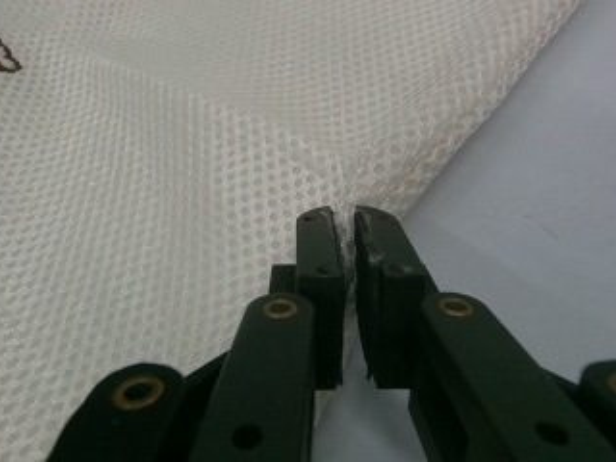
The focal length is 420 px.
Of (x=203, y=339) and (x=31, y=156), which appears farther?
(x=31, y=156)

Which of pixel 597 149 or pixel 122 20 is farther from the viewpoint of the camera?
pixel 122 20

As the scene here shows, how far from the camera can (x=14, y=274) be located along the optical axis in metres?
0.128

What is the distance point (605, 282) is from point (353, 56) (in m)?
0.110

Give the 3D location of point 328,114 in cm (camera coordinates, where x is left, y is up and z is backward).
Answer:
(-0.7, 3.9, -13.9)

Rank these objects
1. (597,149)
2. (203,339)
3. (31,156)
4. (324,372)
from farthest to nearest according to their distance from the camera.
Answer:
1. (31,156)
2. (597,149)
3. (203,339)
4. (324,372)

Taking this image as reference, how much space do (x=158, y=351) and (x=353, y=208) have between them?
0.059m

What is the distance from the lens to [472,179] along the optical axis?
0.128 m

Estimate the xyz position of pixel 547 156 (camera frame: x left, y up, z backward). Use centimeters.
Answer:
(-7.4, 2.3, -12.7)

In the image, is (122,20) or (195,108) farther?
(122,20)

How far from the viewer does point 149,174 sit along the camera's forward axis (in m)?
0.140

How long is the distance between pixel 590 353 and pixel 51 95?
213 millimetres

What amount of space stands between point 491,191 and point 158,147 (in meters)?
0.111

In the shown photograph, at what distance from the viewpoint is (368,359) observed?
0.261 feet

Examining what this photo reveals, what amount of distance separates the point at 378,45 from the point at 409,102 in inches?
1.66

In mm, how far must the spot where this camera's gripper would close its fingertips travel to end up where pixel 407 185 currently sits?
23

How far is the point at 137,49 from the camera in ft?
0.600

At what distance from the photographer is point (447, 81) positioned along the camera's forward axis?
0.123 m

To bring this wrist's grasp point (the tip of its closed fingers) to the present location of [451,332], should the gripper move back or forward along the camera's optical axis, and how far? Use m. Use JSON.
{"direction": "back", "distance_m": 0.049}

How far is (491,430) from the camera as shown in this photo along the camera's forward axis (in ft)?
0.153

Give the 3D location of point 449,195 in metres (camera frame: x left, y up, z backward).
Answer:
(-0.043, 0.011, -0.126)

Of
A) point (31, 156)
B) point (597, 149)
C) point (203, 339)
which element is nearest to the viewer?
point (203, 339)

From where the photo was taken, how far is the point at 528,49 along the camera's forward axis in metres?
0.137

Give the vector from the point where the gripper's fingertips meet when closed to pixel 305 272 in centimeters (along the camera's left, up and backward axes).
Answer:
(1.2, -0.1, 3.6)

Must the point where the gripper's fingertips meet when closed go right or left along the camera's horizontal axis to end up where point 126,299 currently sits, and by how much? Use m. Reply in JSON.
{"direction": "left", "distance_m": 0.060}

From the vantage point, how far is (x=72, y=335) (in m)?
0.109

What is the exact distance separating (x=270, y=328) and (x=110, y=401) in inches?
0.92
